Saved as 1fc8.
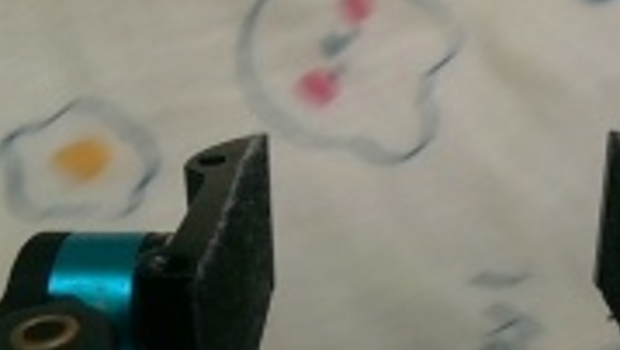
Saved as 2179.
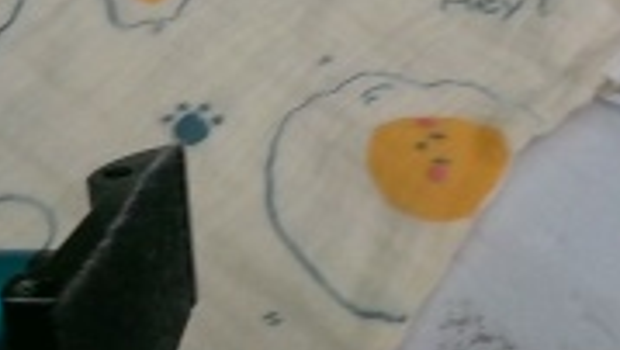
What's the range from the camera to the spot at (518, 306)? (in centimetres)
16.8 cm.
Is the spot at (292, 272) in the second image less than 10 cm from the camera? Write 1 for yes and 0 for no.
0
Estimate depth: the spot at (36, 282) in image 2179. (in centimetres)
7.2 cm.
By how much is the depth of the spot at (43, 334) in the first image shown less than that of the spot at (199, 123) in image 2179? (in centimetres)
13.4 cm.
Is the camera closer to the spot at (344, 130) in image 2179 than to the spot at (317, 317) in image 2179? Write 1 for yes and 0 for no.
0
